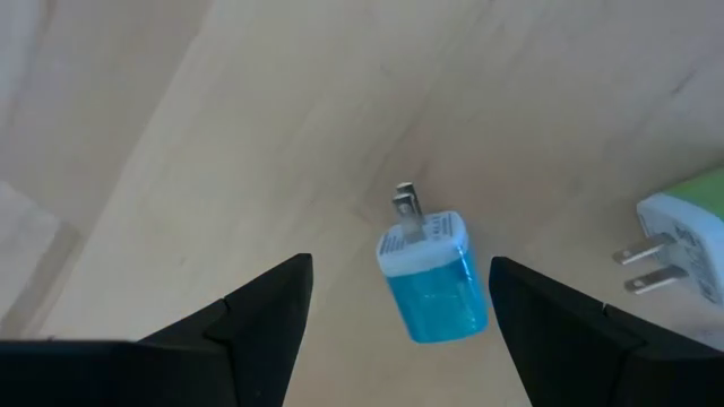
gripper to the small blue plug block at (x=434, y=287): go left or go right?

Right

